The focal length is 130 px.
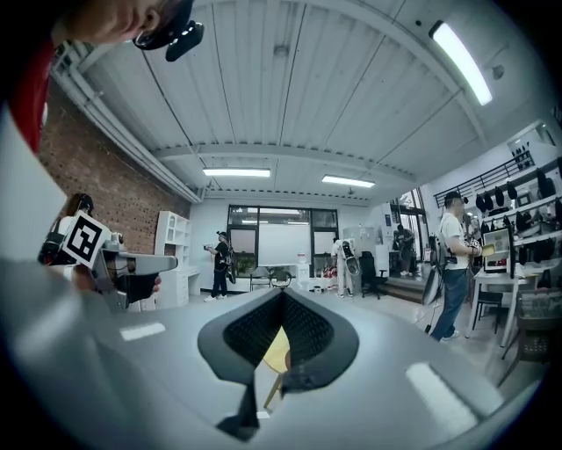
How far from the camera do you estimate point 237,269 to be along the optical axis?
3.43 meters

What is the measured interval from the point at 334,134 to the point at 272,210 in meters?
2.70

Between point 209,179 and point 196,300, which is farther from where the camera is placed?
point 209,179

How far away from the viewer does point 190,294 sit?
2.48m

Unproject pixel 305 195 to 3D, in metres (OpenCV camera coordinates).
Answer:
(0.616, -0.748, 3.762)

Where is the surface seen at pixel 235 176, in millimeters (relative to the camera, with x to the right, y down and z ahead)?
(-1095, -1024, 2811)

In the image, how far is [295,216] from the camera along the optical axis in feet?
13.06

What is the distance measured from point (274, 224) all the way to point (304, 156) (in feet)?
7.52

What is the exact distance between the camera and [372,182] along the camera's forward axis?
89.05 inches

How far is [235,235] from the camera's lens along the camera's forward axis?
364.1 centimetres

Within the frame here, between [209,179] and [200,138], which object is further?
[209,179]

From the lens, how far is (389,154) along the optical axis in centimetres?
175.2

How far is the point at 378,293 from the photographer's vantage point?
2.60m

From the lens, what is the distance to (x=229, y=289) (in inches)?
117.24

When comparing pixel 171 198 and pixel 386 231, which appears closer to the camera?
pixel 171 198

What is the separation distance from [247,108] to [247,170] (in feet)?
3.02

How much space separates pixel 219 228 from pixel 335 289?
3492mm
